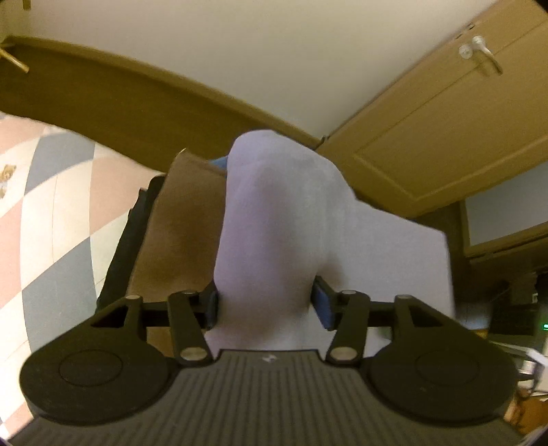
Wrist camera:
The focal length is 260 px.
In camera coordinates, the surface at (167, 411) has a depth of 3.8 cm.
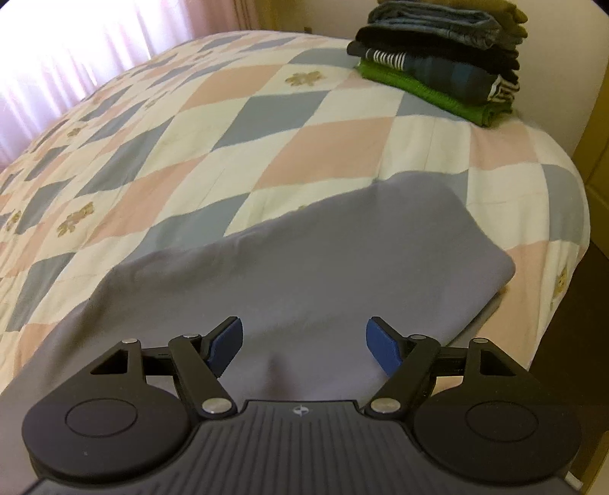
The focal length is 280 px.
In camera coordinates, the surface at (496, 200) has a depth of 26.5 cm.
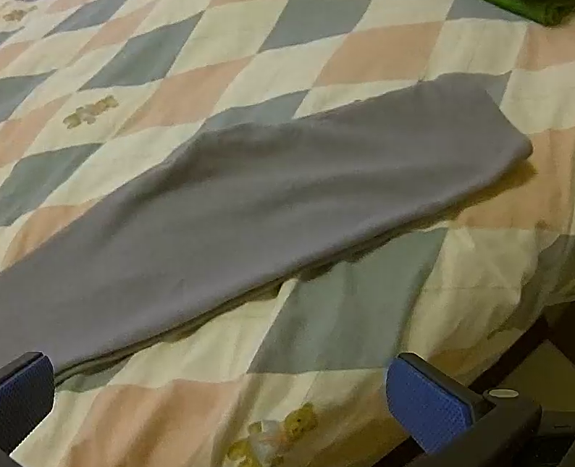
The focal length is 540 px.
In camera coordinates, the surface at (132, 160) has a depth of 62.5 cm.
